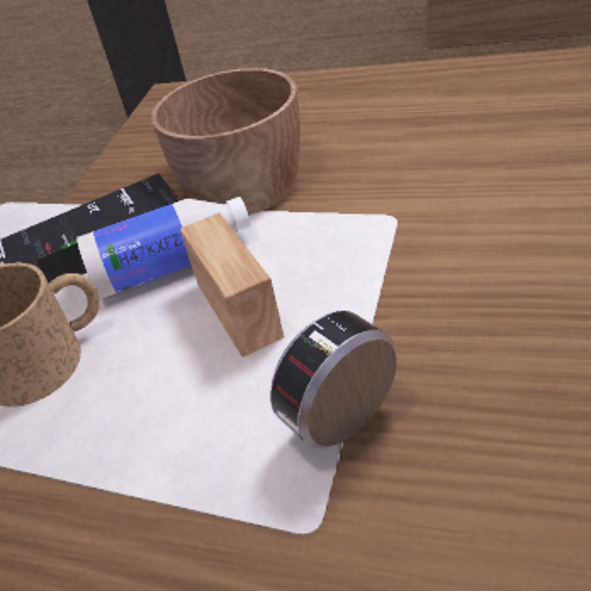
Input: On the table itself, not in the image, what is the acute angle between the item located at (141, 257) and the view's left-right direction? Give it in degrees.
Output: 22 degrees
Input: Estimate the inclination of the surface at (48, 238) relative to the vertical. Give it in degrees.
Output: 90 degrees
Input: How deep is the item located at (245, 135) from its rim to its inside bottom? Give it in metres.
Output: 0.094 m
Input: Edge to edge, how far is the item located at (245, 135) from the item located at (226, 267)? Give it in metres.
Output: 0.069 m
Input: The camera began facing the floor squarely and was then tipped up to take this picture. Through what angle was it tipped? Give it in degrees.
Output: 48 degrees
